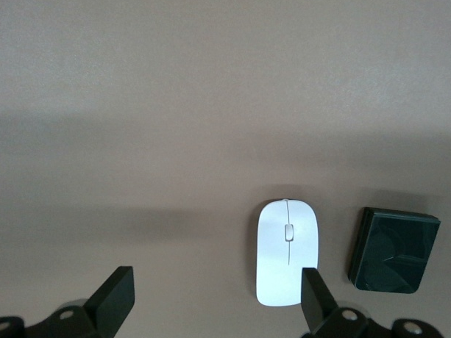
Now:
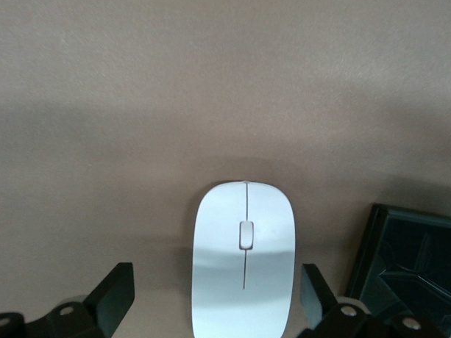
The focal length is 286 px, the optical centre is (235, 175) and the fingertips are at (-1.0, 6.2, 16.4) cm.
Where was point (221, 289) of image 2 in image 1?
[275, 266]
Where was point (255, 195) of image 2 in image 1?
[293, 208]
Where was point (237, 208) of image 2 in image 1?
[282, 216]
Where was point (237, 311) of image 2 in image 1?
[284, 279]
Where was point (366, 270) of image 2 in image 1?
[361, 252]
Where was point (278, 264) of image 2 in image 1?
[308, 249]
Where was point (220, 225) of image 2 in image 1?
[273, 227]
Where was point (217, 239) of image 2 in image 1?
[272, 235]
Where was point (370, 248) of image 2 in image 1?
[364, 237]
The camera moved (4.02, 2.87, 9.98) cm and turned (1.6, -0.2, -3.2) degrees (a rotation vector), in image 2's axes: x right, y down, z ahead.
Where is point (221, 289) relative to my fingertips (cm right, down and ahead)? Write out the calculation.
Same point in image 1: (275, 266)
Lens distortion: small
Corrected for the turn = (275, 266) rotated by (-1.6, 0.2, 3.2) degrees = (271, 277)
Shift in x = 271 − 221 = 50 px
Pixels from centre = 271 − 235 = 36 px
Depth = (focal length × move right − pixels from centre × move ahead) ÷ shift = (286 × 4.02 − 36 × 9.98) ÷ 50 = (1149.72 − 359.28) ÷ 50 = 790.44 ÷ 50 = 15.8 cm
Right of the camera = (x − centre x) × depth ÷ focal length = (221 − 235) × 15.8 ÷ 286 = -0.8 cm
Down from the camera = (y − centre y) × depth ÷ focal length = (289 − 175) × 15.8 ÷ 286 = 6.3 cm
Offset = (right, down, depth) − fingertips = (-0.8, 6.3, 15.8) − (-1.0, 6.2, 16.4) = (0.2, 0.1, -0.6) cm
If I closed now, would that point be between the fingertips? yes
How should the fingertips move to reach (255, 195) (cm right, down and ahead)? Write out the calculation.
Same point in image 1: (293, 208)
Lens distortion: small
Corrected for the turn = (293, 208) rotated by (-1.6, 0.2, 3.2) degrees = (292, 219)
Shift in x = 292 − 255 = 37 px
Pixels from centre = 292 − 235 = 57 px
Depth = (focal length × move right − pixels from centre × move ahead) ÷ shift = (286 × 4.02 − 57 × 9.98) ÷ 37 = (1149.72 − 568.86) ÷ 37 = 580.86 ÷ 37 = 15.7 cm
Right of the camera = (x − centre x) × depth ÷ focal length = (255 − 235) × 15.7 ÷ 286 = 1.1 cm
Down from the camera = (y − centre y) × depth ÷ focal length = (195 − 175) × 15.7 ÷ 286 = 1.1 cm
Offset = (right, down, depth) − fingertips = (1.1, 1.1, 15.7) − (-1.0, 6.2, 16.4) = (2.1, -5.1, -0.7) cm
If I closed now, would that point be between the fingertips? no
